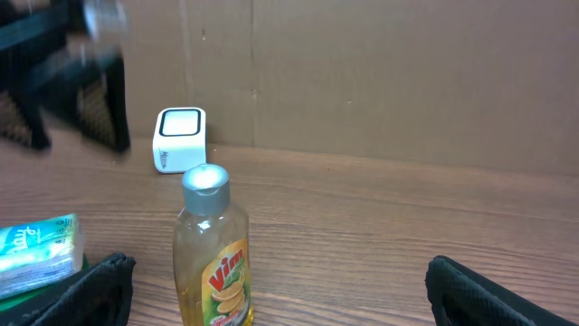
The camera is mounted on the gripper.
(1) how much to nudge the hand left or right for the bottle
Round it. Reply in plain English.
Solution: Seen from the wrist camera, the bottle is offset from the fingertips by 2 in left.
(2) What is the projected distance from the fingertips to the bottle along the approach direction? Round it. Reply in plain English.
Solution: The gripper's remaining advance to be level with the bottle is 3 in.
